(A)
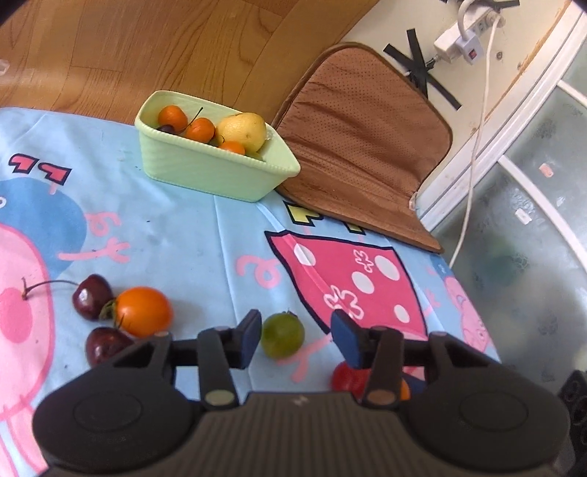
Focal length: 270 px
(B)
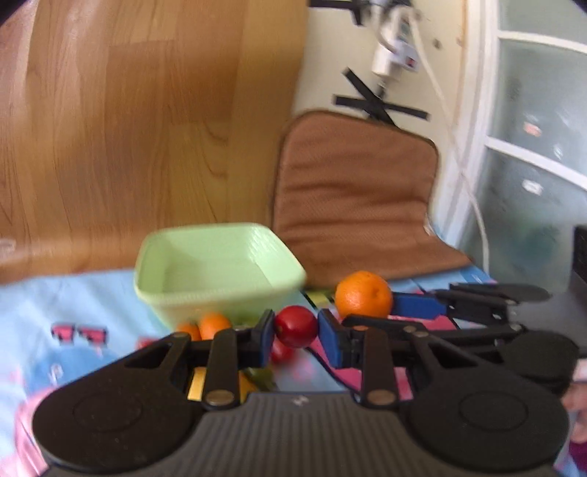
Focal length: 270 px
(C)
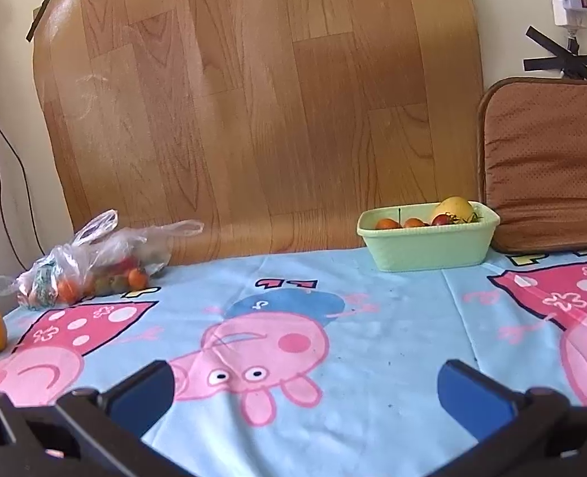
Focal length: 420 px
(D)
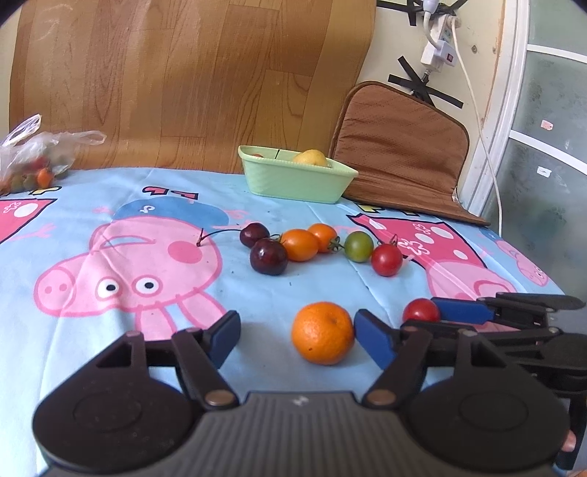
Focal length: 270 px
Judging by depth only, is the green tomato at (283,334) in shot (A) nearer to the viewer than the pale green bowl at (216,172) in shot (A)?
Yes.

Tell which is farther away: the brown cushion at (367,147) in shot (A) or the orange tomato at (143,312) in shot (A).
The brown cushion is further away.

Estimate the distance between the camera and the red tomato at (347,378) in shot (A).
Its depth is about 16.3 centimeters.

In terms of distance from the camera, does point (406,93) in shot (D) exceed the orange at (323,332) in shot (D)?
Yes.

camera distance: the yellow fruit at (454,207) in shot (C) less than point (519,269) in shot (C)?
No.

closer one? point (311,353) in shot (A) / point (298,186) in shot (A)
Point (311,353) in shot (A).

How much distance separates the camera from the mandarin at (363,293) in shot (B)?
That's 18.5 centimeters.

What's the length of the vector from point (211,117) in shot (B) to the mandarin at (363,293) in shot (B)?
29.9 centimeters or so.

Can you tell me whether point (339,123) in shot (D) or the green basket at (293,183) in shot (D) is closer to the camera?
The green basket at (293,183) in shot (D) is in front.

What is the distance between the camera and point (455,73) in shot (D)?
The camera is 47.5 centimeters from point (455,73) in shot (D).

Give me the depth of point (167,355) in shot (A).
7.6 centimeters.

